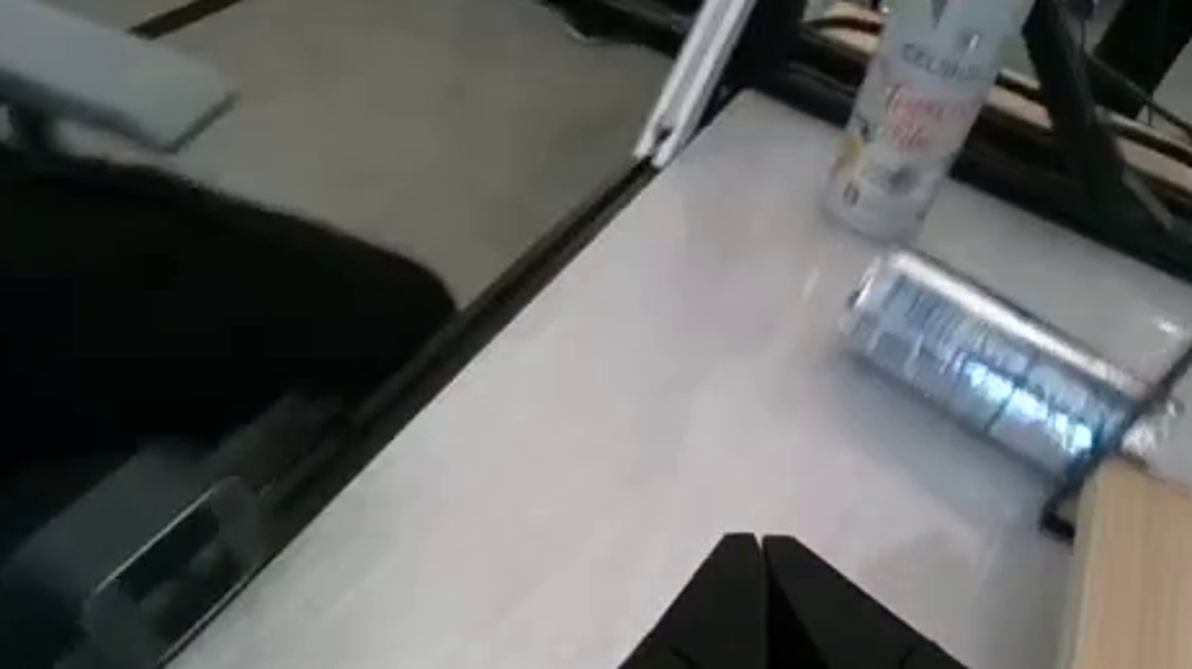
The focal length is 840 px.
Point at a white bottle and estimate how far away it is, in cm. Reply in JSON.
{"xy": [917, 91], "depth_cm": 37.4}
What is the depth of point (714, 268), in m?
0.41
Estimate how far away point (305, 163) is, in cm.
158.5
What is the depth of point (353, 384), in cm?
32.7
